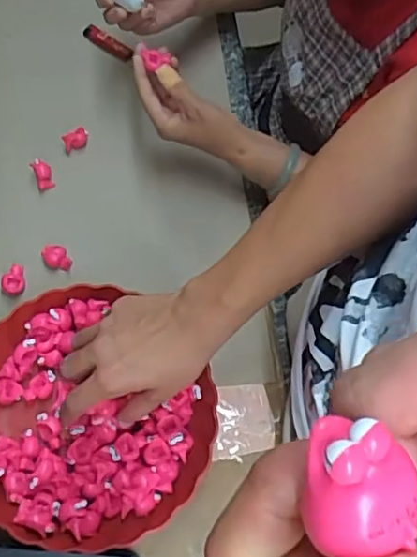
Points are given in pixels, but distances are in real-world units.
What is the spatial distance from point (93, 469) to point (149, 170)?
13.49 inches

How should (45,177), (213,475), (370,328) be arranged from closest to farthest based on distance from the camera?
(370,328), (213,475), (45,177)

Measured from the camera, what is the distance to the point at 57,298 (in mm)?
605

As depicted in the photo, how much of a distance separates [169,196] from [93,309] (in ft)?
0.614

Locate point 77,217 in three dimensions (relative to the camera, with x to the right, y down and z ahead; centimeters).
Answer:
(-16.2, -7.6, 71.1)

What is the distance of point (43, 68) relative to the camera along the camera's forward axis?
0.808 meters

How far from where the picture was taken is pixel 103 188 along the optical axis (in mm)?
700

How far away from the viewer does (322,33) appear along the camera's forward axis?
0.641 meters

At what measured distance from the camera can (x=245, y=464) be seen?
23.83 inches

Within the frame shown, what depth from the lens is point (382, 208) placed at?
40.4cm

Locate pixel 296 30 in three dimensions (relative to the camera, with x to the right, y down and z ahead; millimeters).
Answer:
(108, -303, 706)

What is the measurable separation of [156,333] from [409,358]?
34.2 centimetres

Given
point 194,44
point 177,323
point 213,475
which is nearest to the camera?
point 177,323

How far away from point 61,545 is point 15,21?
65.4cm

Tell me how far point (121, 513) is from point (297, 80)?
51.1 centimetres

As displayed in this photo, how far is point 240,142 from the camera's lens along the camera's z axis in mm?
631

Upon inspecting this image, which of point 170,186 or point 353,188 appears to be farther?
point 170,186

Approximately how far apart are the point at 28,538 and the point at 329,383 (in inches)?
11.77

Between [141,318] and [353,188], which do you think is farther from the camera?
[141,318]

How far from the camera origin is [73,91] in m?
0.830

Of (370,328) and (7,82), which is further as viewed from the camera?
(7,82)

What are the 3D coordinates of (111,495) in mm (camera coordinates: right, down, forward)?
(-91, 202, 560)

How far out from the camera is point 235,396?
0.631 meters
